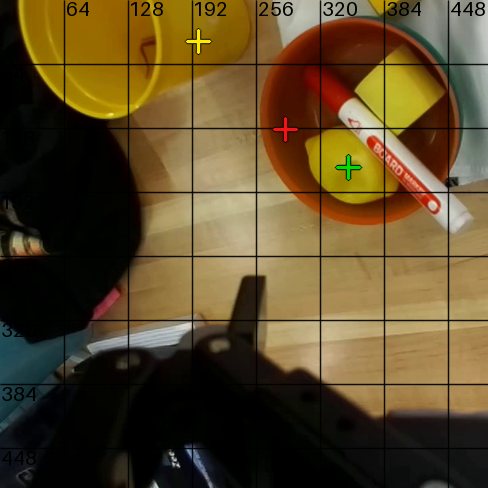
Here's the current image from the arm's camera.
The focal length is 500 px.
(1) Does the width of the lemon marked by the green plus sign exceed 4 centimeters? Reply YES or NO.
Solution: YES
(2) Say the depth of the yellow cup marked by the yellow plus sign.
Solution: 28.0 centimeters
